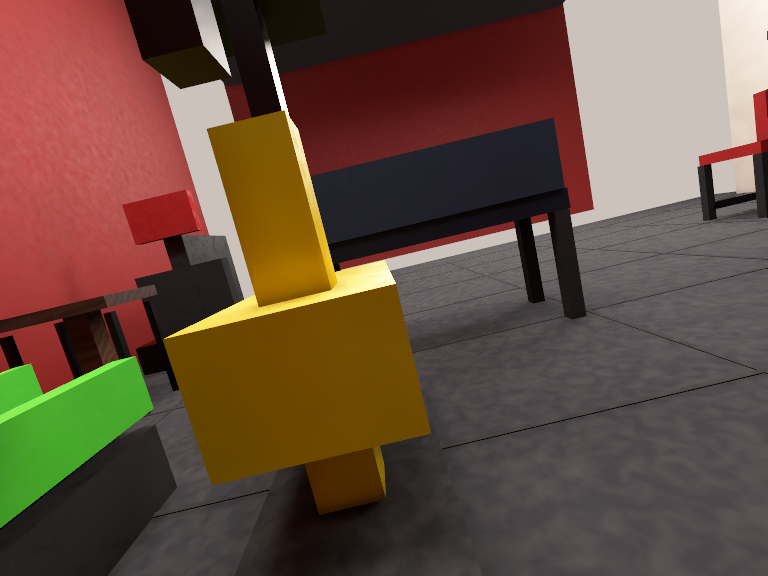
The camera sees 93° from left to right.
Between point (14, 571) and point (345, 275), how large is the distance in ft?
2.301

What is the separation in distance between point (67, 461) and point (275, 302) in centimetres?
50.2

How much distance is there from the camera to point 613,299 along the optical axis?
1.601 metres

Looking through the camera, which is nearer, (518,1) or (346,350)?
(346,350)

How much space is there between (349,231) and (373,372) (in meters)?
0.957

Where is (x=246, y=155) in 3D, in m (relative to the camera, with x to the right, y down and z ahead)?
(-0.208, -0.201, 0.553)

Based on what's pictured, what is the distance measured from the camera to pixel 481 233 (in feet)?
25.194

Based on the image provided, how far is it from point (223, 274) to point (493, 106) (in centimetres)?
694.8

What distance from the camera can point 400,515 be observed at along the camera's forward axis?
594mm

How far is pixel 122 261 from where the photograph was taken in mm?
2727

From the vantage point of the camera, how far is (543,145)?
136.8cm

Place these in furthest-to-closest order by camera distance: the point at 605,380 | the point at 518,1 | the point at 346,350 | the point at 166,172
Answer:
the point at 518,1 → the point at 166,172 → the point at 605,380 → the point at 346,350

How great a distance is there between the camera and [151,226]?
2249mm

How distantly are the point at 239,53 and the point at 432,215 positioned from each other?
2.807 ft

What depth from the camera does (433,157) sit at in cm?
136.3

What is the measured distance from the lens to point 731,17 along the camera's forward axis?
13.112 ft

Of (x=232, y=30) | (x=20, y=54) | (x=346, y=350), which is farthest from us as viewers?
(x=20, y=54)

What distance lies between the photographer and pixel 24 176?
2093mm

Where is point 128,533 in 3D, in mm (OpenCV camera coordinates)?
(-537, 516, 767)

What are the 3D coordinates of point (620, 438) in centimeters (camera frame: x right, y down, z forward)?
(47.7, 30.4, 73.7)

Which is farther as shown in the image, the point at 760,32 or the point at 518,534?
the point at 760,32

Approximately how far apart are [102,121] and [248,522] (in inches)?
133.58

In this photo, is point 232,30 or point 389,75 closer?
point 232,30
